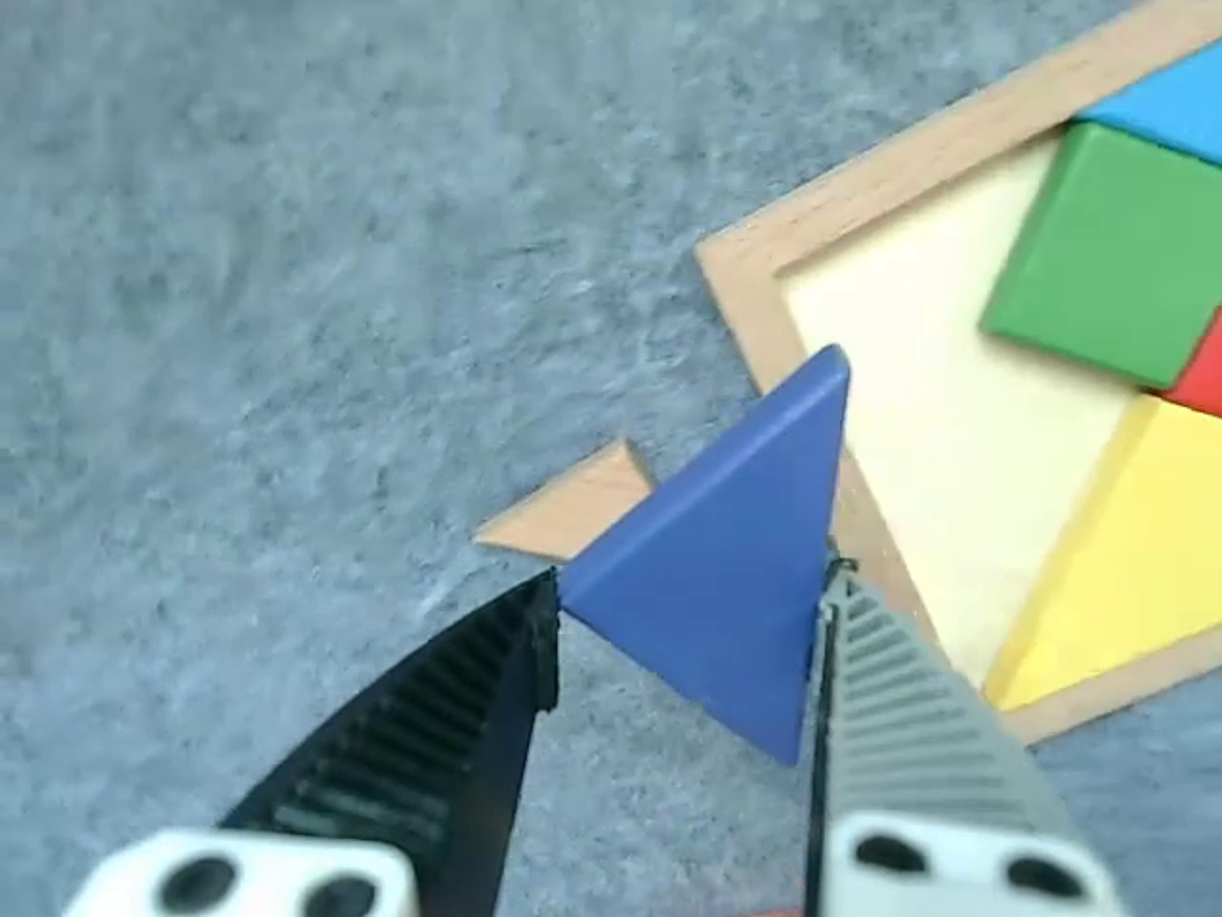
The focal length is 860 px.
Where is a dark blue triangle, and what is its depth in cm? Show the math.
Location: (701, 583)
Edges: (613, 527), (823, 556)
Size in the image = √((823 - 613)² + (556 - 527)²) = 212 px
Actual size ≈ 2.7 cm
Depth = focal length · actual size / size in the image = 860 · 2.7 / 212 = 11.0 cm
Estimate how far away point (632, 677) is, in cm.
18.5
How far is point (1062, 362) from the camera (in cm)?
15.5
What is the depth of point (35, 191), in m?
0.153
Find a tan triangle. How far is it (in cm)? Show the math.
Location: (579, 505)
Edges: (514, 549), (641, 467)
Size in the image = √((641 - 514)² + (549 - 467)²) = 151 px
Actual size ≈ 2.9 cm
Depth = focal length · actual size / size in the image = 860 · 2.9 / 151 = 16.5 cm
